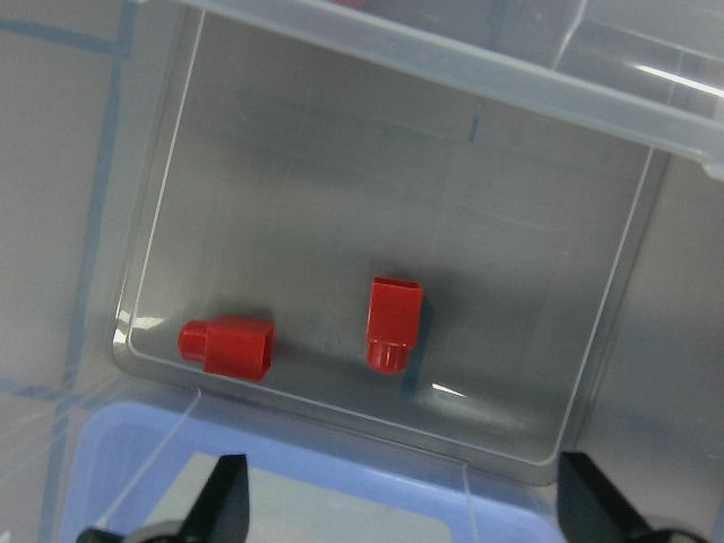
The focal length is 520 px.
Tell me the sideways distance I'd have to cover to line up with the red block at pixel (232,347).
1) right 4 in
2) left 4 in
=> 2
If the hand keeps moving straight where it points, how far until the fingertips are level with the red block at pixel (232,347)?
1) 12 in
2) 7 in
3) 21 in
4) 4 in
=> 2
